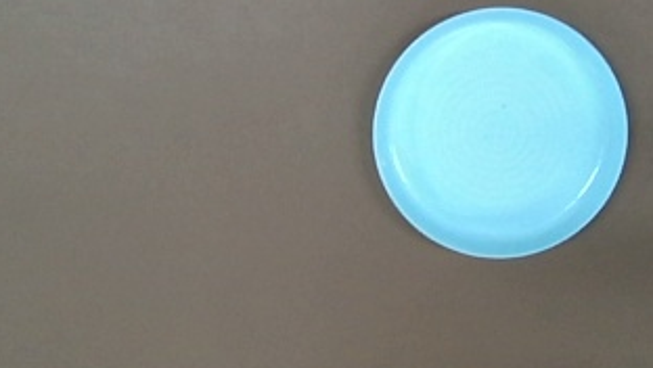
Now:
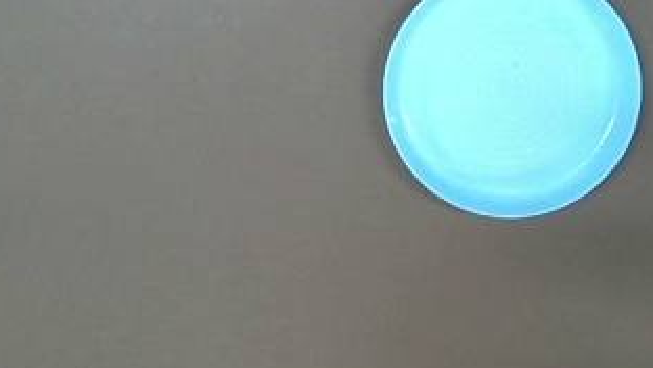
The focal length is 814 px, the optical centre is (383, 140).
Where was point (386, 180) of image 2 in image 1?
[374, 217]
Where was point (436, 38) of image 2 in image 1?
[426, 79]
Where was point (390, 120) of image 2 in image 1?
[379, 158]
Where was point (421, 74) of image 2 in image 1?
[411, 113]
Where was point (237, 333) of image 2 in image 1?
[223, 365]
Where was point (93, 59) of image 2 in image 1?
[86, 91]
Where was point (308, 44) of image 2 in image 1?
[300, 82]
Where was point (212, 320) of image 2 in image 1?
[198, 353]
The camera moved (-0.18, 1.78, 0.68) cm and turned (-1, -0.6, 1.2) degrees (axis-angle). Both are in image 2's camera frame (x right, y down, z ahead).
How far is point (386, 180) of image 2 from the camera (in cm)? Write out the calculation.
In image 1: (374, 217)
Lens distortion: small
Corrected for the turn = (374, 217) rotated by (1, 0.6, -1.2) degrees = (384, 203)
Parallax in y = 203 - 180 = 23 px
Pixels from centre = 203 - 140 = 63 px
Depth = (focal length * move down - pixels from centre * move ahead) / parallax = (814 * 1.78 - 63 * 0.68) / 23 = (1448.92 - 42.84) / 23 = 1406.08 / 23 = 61.1 cm
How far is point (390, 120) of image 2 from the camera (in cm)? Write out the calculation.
In image 1: (379, 158)
Lens distortion: small
Corrected for the turn = (379, 158) rotated by (1, 0.6, -1.2) degrees = (388, 144)
Parallax in y = 144 - 120 = 24 px
Pixels from centre = 144 - 140 = 4 px
Depth = (focal length * move down - pixels from centre * move ahead) / parallax = (814 * 1.78 - 4 * 0.68) / 24 = (1448.92 - 2.72) / 24 = 1446.2 / 24 = 60.3 cm
